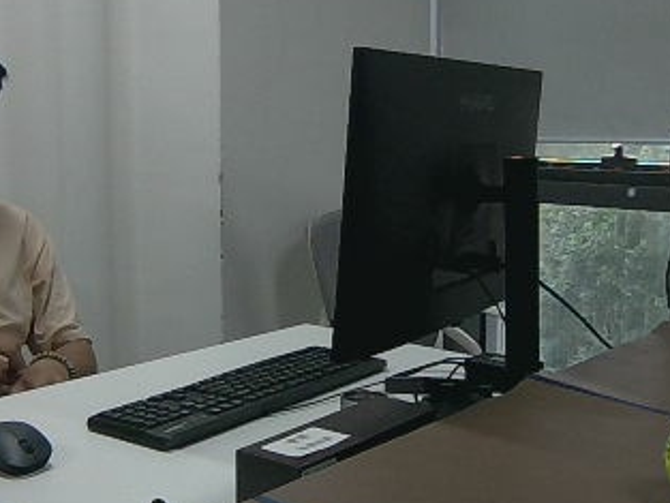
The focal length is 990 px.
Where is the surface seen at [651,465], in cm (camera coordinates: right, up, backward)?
(25.7, -17.4, -80.4)

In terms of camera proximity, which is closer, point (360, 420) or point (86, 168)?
point (360, 420)

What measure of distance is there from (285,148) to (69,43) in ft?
1.871

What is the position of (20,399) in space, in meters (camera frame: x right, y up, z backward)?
(-0.410, -0.192, -1.324)

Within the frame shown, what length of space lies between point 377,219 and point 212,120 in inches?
52.24

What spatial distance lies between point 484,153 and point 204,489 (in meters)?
0.510

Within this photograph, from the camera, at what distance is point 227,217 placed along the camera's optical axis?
2306mm

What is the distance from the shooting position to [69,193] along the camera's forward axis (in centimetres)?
242.8

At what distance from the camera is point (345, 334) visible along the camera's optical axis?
3.258 feet

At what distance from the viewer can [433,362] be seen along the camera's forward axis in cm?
144.8

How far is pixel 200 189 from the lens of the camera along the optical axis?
7.606 feet

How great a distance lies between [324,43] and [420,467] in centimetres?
184.4

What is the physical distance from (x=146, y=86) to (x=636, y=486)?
72.79 inches

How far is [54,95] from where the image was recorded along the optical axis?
97.80 inches

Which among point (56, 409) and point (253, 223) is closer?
point (56, 409)

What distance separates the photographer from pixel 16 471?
3.478 ft

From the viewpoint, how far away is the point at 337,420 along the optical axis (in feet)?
3.376

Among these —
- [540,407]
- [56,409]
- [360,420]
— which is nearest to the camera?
[540,407]

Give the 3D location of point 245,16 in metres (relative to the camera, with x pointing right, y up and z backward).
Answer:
(-0.208, 0.547, -2.297)

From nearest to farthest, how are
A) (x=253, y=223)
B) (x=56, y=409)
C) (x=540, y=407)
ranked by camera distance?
(x=540, y=407), (x=56, y=409), (x=253, y=223)

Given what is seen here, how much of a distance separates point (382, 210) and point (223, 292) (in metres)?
1.336

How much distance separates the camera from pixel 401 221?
104.8 centimetres
